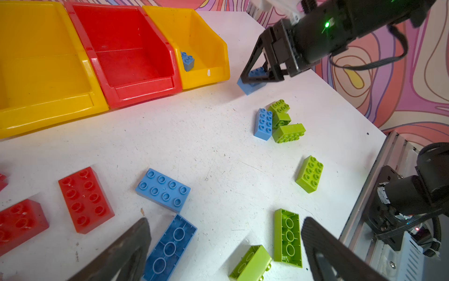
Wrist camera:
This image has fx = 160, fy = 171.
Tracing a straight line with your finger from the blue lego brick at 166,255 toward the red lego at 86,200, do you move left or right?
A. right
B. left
B.
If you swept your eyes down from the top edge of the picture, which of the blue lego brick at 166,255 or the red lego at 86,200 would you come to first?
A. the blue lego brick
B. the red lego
B.
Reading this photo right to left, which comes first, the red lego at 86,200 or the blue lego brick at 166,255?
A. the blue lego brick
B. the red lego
A.
